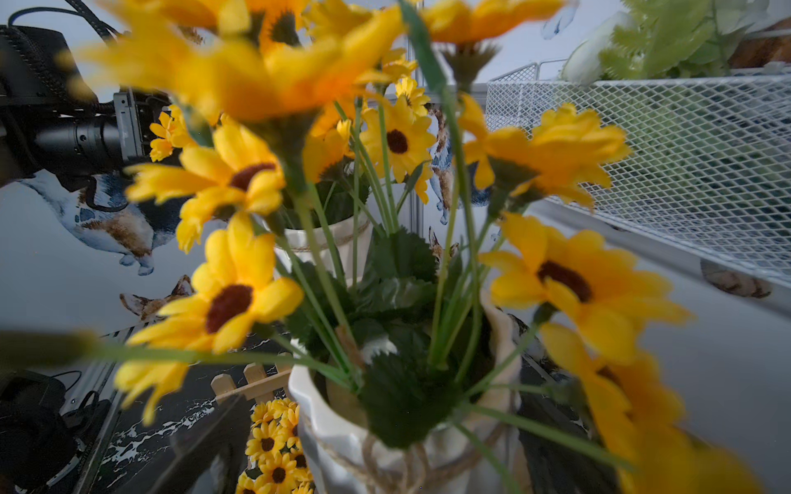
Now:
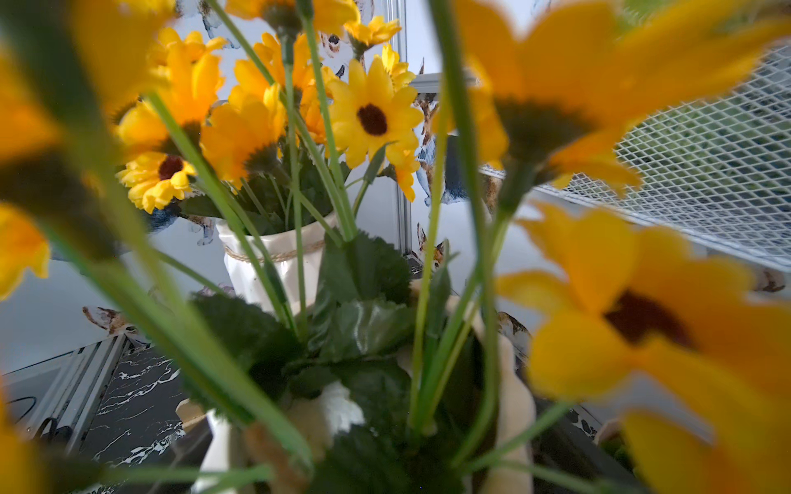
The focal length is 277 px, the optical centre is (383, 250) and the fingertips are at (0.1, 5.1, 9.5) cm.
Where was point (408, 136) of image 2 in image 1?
[424, 154]
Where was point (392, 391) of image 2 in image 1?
[418, 344]
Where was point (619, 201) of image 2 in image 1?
[611, 210]
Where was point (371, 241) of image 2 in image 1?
[408, 235]
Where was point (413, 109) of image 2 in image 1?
[428, 133]
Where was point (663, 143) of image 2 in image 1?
[648, 160]
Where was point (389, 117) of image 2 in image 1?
[409, 140]
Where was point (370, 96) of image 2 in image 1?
[396, 123]
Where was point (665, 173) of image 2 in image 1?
[650, 186]
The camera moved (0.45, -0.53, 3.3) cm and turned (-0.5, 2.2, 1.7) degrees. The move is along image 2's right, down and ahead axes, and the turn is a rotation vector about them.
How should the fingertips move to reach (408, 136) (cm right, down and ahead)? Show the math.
In image 1: (424, 154)
Lens distortion: small
With the camera's turn undone = (424, 154) rotated by (0.5, -2.2, -1.7) degrees = (410, 151)
Parallax in y = 151 - 136 = 15 px
Pixels from centre = 151 - 250 = -99 px
Depth = (focal length · move down - pixels from centre · move ahead) / parallax = (277 · (-0.53) - (-99) · 3.3) / 15 = (-146.81 - (-326.7)) / 15 = 179.89 / 15 = 12.0 cm
Right of the camera ≈ 1.1 cm
Down from the camera ≈ -4.6 cm
From the fingertips = (right, down, depth) - fingertips = (1.1, -4.6, 12.0) - (0.1, 5.1, 9.5) = (1.0, -9.7, 2.5) cm
If I closed now, would that point be between the fingertips? no
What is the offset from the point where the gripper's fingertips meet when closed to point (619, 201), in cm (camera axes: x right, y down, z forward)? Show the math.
In image 1: (611, 210)
Lens distortion: small
With the camera's turn undone = (611, 210) rotated by (0.5, -2.2, -1.7) degrees = (593, 202)
Parallax in x = 593 - 619 = -26 px
Pixels from centre = 593 - 383 = 210 px
Depth = (focal length · move right - pixels from centre · move ahead) / parallax = (277 · 0.45 - 210 · 3.3) / (-26) = (124.65 - 693) / (-26) = -568.35 / (-26) = 21.9 cm
Right of the camera ≈ 18.8 cm
Down from the camera ≈ -3.6 cm
From the fingertips = (right, down, depth) - fingertips = (18.8, -3.6, 21.9) - (0.1, 5.1, 9.5) = (18.7, -8.7, 12.4) cm
If I closed now, would that point be between the fingertips? no
